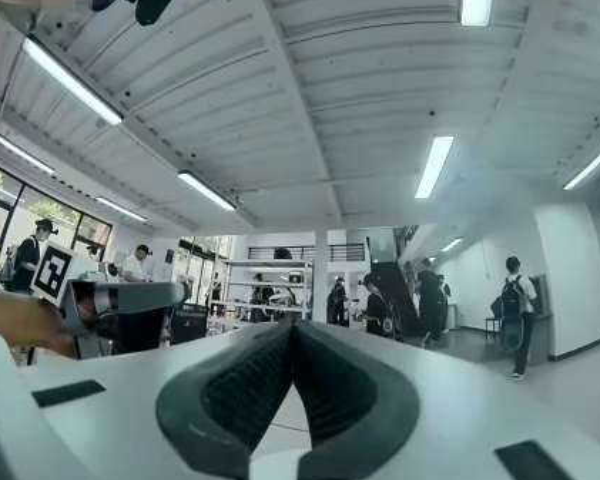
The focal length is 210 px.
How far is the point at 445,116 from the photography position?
179.9 cm

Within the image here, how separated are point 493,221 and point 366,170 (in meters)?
3.24

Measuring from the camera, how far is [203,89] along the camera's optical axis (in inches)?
65.72

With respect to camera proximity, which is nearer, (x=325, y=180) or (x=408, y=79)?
(x=408, y=79)

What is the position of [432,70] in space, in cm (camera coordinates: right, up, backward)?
(118.0, 143.8, -136.0)

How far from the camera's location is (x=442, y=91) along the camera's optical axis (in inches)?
60.59

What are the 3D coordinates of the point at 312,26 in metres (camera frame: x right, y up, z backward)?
(0.111, 1.583, -1.149)

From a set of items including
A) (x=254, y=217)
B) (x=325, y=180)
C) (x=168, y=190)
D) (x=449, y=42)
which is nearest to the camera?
(x=449, y=42)

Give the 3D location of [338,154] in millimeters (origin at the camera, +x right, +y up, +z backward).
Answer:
(501, 1089, -2591)

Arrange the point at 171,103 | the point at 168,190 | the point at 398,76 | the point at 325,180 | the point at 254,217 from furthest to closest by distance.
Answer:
the point at 254,217
the point at 168,190
the point at 325,180
the point at 171,103
the point at 398,76

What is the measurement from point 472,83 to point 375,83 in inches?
37.69

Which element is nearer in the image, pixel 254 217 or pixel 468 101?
pixel 468 101

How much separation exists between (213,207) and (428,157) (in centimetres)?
384.3

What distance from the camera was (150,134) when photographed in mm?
2160

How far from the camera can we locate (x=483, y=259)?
4.06m

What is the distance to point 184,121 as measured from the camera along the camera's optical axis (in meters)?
2.08

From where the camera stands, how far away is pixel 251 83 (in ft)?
5.38

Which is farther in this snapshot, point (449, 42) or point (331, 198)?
point (331, 198)

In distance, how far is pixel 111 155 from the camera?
8.363ft

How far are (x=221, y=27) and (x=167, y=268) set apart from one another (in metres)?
6.07

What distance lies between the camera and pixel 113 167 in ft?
9.35

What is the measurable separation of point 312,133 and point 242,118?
796 millimetres

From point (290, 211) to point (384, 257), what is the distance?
9.749 feet
